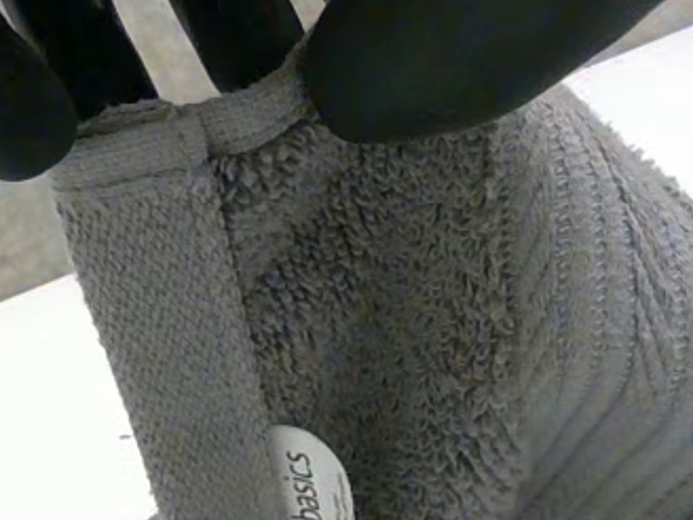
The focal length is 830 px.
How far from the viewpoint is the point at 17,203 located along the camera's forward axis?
62.0 centimetres

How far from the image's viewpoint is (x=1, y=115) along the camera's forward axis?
102mm

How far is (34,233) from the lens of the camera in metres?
0.63

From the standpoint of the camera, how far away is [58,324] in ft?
1.89
